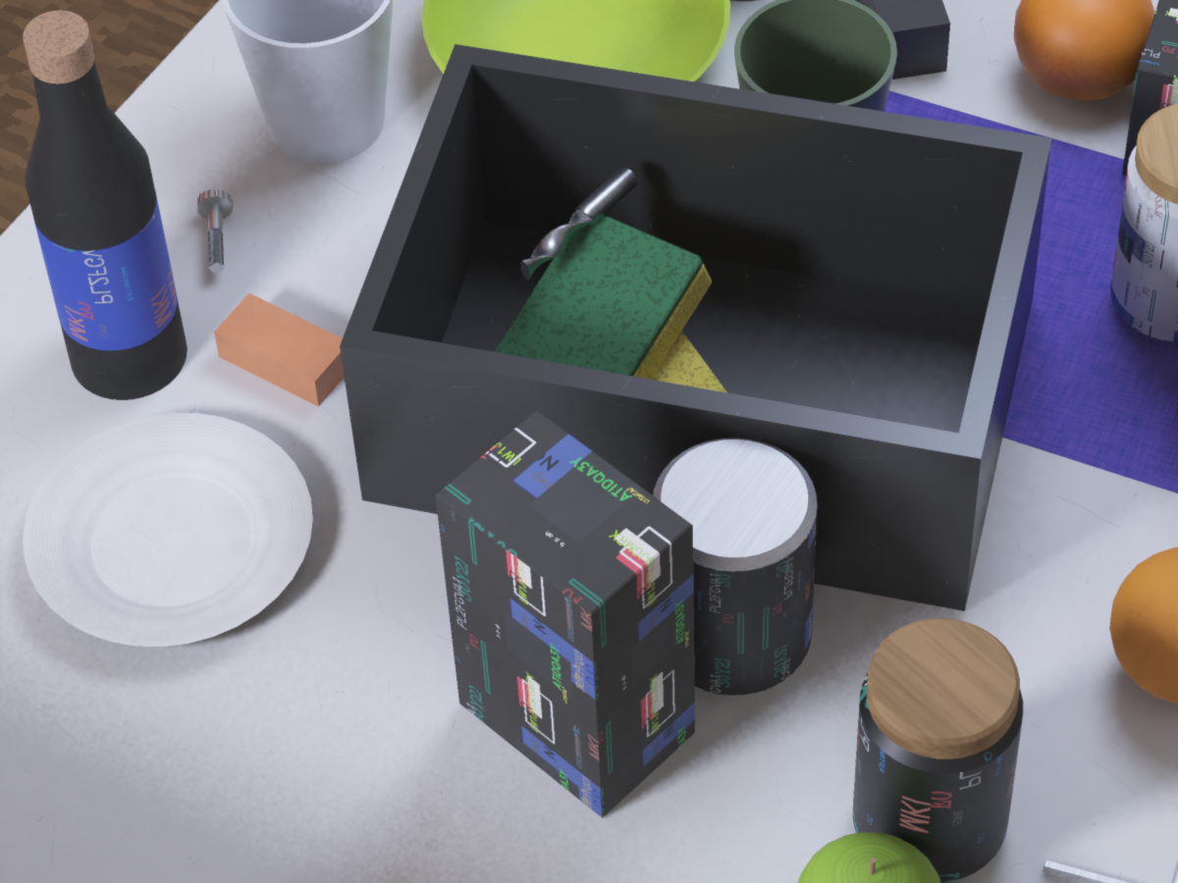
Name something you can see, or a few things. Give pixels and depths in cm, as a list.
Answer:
- jar (939,743): 136.1 cm
- box (570,611): 136.2 cm

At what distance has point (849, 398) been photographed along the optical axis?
162.0cm

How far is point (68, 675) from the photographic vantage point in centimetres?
153.7

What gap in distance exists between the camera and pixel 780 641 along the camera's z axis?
4.881ft

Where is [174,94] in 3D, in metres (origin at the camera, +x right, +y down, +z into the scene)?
(-0.227, -0.190, 1.768)

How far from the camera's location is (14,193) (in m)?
2.85

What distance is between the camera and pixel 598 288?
5.217 feet

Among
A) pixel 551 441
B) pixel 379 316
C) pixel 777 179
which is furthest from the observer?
pixel 777 179

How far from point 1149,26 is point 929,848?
50.9 centimetres

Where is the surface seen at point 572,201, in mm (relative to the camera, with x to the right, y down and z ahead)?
(-8, -124, 1671)

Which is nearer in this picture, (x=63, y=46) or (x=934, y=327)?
(x=63, y=46)

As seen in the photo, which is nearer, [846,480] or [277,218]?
[846,480]

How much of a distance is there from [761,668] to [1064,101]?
0.42 meters

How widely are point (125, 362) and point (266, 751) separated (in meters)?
0.23

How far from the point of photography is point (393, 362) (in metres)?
1.50

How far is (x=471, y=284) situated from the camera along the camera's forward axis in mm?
1674

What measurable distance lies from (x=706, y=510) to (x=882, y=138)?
238 mm

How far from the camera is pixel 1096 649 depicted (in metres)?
1.53
